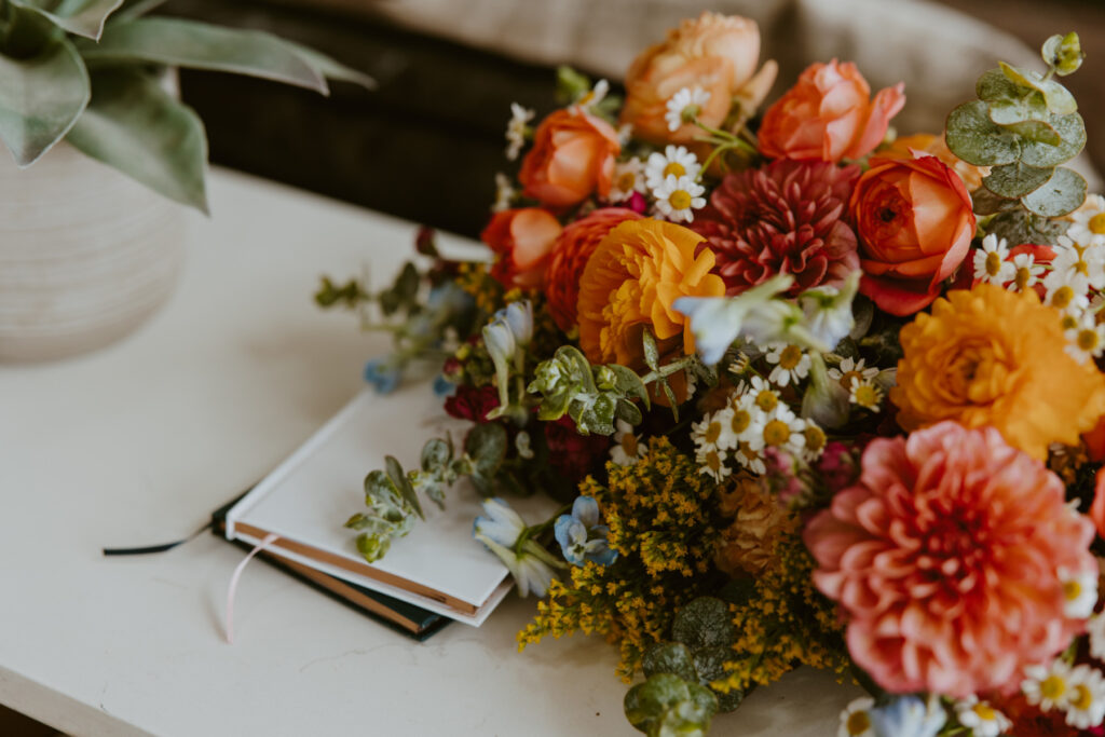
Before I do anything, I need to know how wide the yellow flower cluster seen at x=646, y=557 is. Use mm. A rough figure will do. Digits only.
72

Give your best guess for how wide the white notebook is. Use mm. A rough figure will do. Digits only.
81

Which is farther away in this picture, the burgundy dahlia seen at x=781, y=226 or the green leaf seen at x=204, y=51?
green leaf

